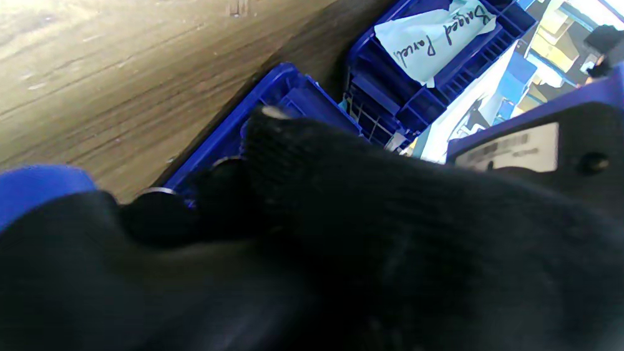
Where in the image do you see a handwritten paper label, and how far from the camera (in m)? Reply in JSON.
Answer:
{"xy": [433, 37], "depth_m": 0.422}

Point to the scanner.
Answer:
[558, 143]

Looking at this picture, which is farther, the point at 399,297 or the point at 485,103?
the point at 485,103

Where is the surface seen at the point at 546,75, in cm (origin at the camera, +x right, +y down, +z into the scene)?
(60.3, -26.0, 91.7)

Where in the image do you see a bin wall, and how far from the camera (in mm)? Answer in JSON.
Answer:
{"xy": [376, 74], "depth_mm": 422}

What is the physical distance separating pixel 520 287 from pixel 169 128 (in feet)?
0.86

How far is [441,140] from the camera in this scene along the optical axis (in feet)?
2.36

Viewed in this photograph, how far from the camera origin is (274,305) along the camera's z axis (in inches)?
2.64

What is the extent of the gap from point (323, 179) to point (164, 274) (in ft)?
0.13

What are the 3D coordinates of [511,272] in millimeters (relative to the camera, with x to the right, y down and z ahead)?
(37, 18, 66)

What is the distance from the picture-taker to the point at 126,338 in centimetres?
5.9

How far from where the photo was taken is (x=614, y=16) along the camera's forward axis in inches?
39.75

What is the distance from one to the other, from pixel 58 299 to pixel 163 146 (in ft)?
0.79

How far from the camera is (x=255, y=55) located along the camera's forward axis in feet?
0.93

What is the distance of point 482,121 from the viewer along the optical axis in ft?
2.56

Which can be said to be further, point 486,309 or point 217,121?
point 217,121

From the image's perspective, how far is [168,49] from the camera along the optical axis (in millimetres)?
202

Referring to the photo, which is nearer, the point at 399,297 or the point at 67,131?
the point at 399,297

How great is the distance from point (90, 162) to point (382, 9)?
36.8 centimetres

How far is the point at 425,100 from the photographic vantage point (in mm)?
404
